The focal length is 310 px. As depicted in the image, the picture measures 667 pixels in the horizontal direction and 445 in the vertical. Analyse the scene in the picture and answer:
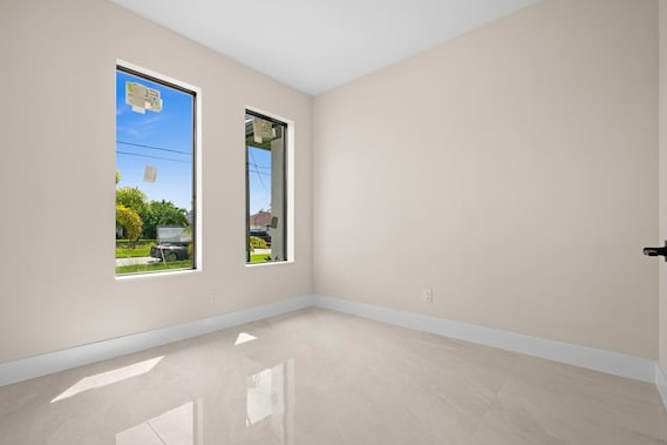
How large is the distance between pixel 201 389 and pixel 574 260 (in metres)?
2.92

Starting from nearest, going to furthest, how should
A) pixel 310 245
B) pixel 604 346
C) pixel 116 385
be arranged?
pixel 116 385 < pixel 604 346 < pixel 310 245

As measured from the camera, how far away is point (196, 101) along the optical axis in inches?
126

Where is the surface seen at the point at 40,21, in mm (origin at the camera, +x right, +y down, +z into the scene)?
(-2124, -1448, 2215)

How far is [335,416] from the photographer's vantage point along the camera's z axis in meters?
1.70

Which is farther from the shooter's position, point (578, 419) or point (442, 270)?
point (442, 270)

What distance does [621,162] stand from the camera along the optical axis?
236 centimetres

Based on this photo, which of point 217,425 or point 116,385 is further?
point 116,385

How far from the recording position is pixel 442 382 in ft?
7.01

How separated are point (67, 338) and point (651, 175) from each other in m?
4.36

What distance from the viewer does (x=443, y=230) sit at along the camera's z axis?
3.19 metres

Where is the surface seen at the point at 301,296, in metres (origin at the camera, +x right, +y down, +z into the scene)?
(-0.43, 1.00, 4.15)

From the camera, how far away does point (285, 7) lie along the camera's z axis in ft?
8.88

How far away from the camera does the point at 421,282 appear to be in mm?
3323

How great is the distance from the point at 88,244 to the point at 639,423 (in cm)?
375

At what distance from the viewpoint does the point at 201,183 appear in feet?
10.2

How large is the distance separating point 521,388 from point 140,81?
3973 millimetres

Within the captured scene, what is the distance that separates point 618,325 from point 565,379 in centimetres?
58

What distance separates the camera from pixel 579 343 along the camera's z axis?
2.46m

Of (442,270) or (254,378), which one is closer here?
(254,378)

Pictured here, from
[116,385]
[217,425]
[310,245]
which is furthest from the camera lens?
[310,245]

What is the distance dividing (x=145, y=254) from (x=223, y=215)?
0.82 m

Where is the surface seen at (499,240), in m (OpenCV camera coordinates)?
(1.49, 0.16, 2.86)
